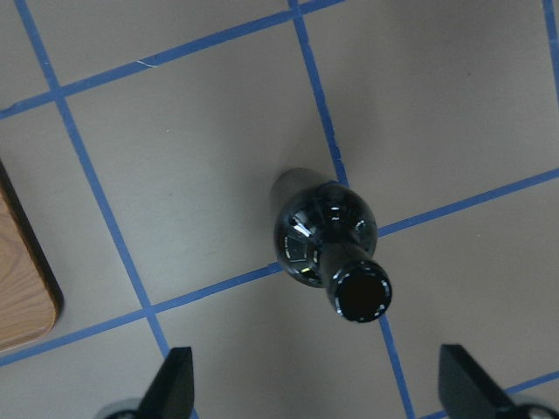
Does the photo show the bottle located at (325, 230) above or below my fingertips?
above
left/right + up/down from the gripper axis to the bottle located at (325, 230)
0.014 m to the right, 0.036 m up
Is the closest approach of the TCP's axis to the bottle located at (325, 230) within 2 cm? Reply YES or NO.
NO
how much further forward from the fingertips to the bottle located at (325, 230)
about 0.093 m
